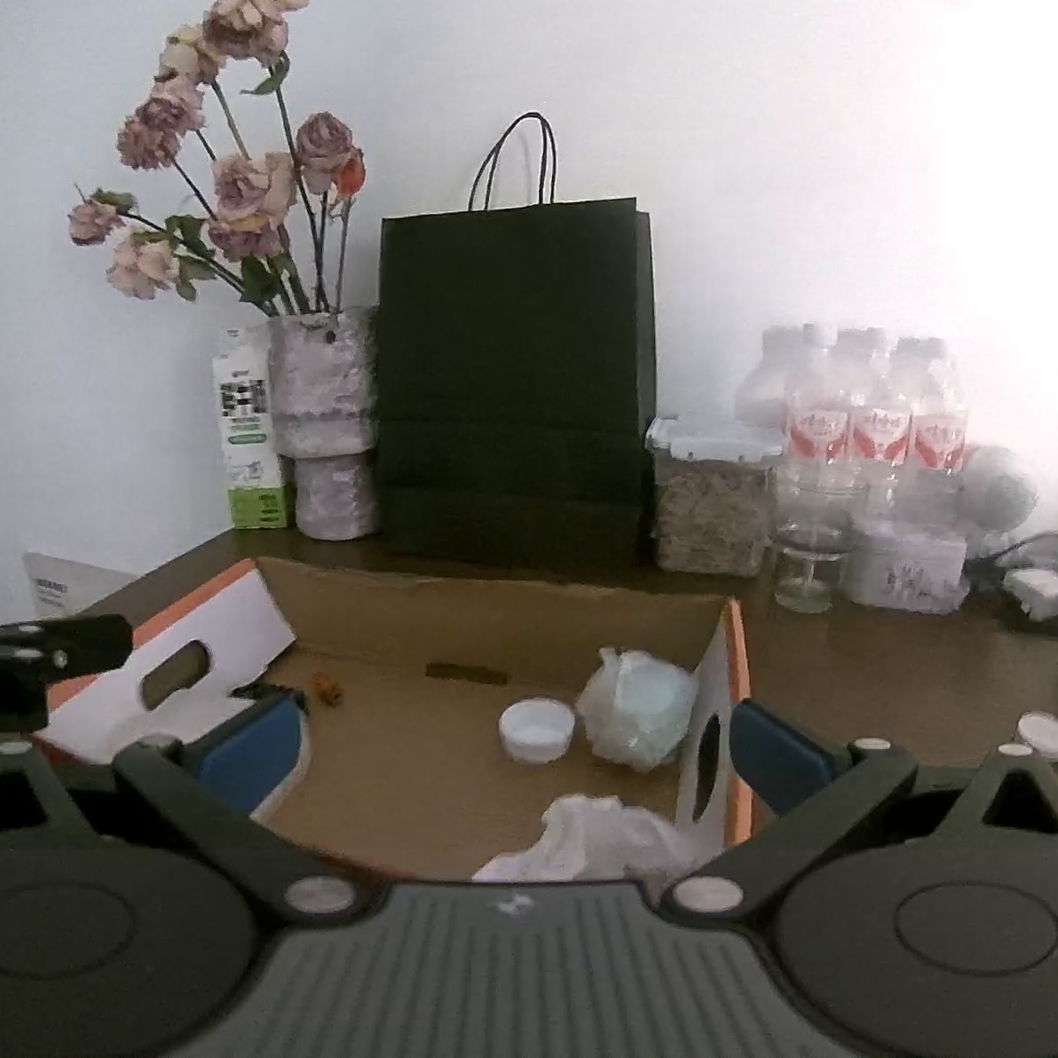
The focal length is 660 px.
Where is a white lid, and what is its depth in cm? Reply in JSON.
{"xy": [690, 438], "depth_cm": 54.0}
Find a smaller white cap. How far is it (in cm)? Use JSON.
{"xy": [1040, 731], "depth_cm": 30.8}
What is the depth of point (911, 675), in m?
0.403
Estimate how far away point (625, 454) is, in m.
0.553
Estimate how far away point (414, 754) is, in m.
0.359
